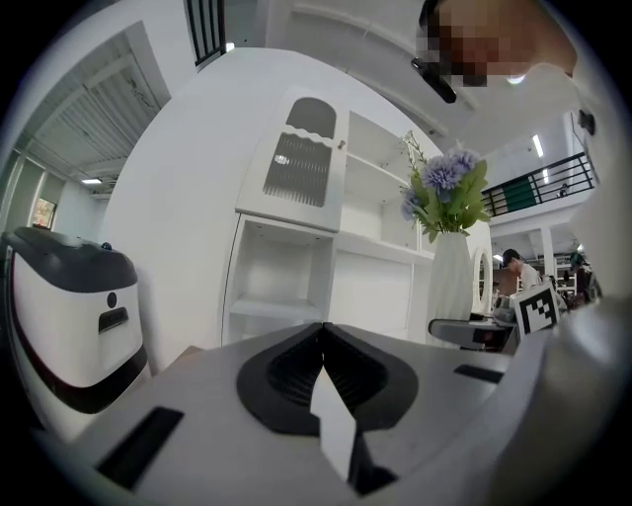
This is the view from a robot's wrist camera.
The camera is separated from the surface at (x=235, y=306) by 34.4 cm.
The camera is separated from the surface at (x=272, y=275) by 63.2 cm.
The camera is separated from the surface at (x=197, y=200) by 57.4 cm.
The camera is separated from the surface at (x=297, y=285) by 66.1 cm.
